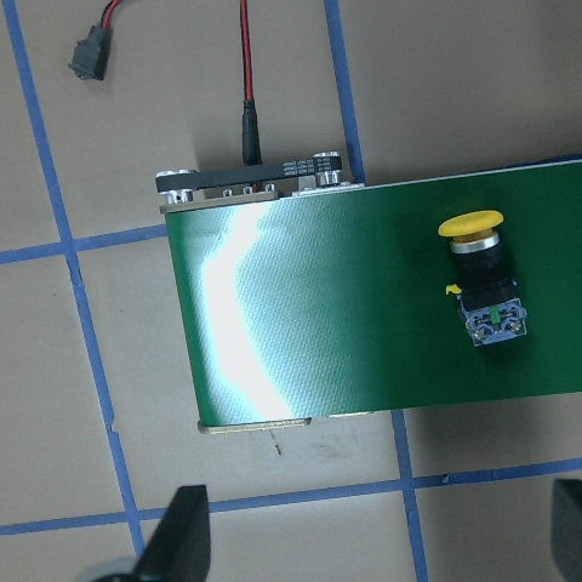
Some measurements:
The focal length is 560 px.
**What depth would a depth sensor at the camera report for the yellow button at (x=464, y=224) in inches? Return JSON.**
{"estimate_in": 13.8}

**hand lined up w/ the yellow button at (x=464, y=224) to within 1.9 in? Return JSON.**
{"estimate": false}

